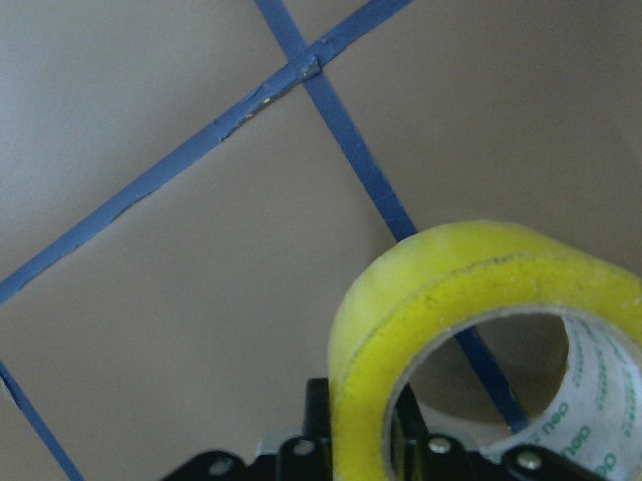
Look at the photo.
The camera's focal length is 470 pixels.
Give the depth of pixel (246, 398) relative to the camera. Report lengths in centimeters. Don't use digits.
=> Twenty-three centimetres.
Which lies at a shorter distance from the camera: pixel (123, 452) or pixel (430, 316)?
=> Pixel (430, 316).
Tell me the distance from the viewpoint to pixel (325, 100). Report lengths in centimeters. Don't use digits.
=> Nineteen centimetres.
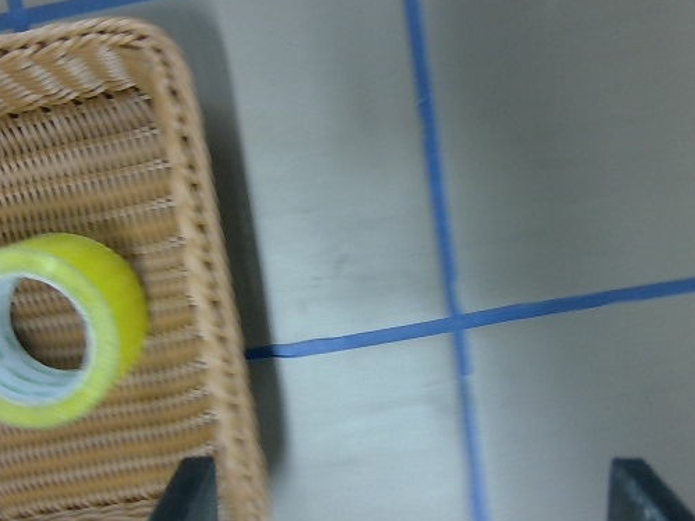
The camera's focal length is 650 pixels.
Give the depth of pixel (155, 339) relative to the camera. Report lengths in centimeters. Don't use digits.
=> Forty-three centimetres.
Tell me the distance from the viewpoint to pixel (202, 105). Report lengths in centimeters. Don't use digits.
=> Thirty-nine centimetres.
